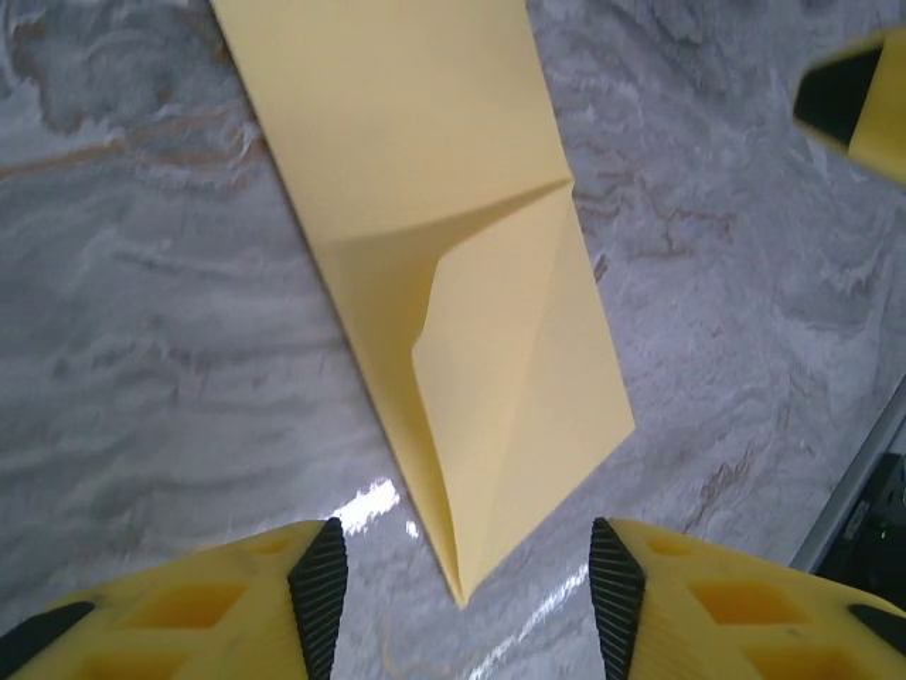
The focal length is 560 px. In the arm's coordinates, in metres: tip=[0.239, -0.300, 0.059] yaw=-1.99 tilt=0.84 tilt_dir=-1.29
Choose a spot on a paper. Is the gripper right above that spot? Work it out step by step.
Paper: pixel (453, 284)
Going straight down, the gripper lands at: (337, 500)
Gap right in the picture ≈ 0.032 m
Gap up in the picture ≈ 0.054 m
Picture right, in the arm's axes = (cos(yaw), sin(yaw)) = (cos(-1.99), sin(-1.99)) = (-0.407, -0.913)
Picture up, in the arm's axes = (-sin(yaw), cos(yaw)) = (0.913, -0.407)
Move = gap right · picture right + gap up · picture up = 0.032 · (-0.407, -0.913) + 0.054 · (0.913, -0.407) = (0.036, -0.051) m
New position = tip + move = (0.239, -0.300) + (0.036, -0.051) = (0.275, -0.351) m
Length of the move = √(0.036² + (-0.051)²) = 0.062 m
Lined up (within 0.02 m)? 0.062 ≥ 0.02, so no
